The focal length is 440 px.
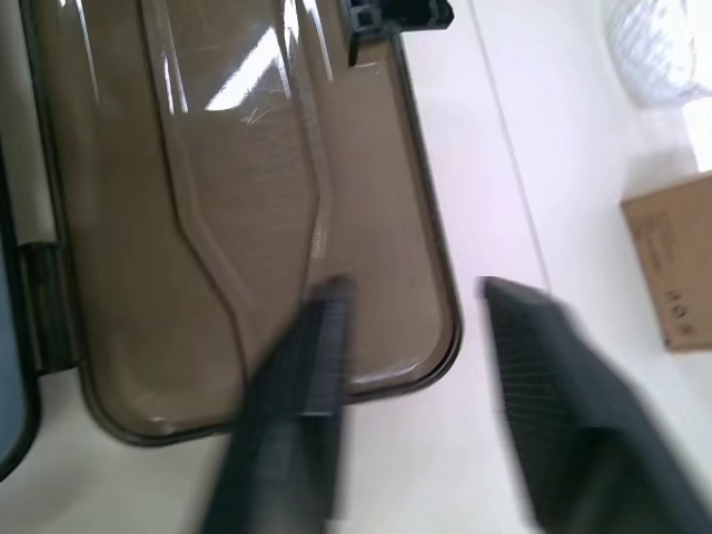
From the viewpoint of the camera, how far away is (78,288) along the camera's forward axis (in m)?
0.120

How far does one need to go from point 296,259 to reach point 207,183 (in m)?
0.039

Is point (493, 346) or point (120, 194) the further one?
point (120, 194)

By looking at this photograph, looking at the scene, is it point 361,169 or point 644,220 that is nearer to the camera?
point 361,169

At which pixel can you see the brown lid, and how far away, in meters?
[221,200], 0.137 meters

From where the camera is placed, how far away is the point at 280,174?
5.37 inches

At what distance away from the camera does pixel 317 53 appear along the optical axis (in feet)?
0.451

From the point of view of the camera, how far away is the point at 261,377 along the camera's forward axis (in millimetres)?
64

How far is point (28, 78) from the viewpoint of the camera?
124 mm

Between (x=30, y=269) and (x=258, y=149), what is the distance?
7.3 centimetres

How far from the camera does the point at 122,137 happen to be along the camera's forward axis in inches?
5.19

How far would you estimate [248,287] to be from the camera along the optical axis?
0.436ft

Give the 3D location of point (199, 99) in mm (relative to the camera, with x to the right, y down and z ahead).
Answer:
(-49, -54, 142)

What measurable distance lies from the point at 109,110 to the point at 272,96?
0.049 m

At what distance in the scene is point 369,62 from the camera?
139mm

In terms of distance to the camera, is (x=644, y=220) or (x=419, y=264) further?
(x=644, y=220)

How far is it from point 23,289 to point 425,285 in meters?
0.116

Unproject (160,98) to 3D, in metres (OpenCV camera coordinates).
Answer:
(-0.060, -0.053, 0.138)
